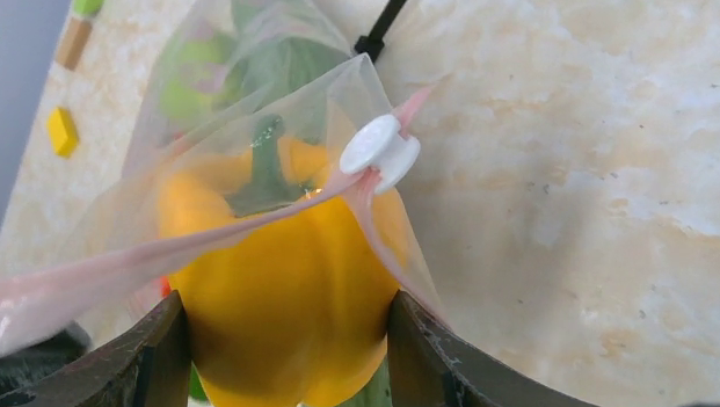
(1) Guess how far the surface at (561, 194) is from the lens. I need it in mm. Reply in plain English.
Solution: Depth: 241 mm.
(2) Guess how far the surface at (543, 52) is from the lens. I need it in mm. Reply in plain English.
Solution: Depth: 261 mm.
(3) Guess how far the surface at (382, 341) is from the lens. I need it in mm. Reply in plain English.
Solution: Depth: 139 mm.
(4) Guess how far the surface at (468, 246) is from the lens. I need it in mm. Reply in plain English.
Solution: Depth: 257 mm.
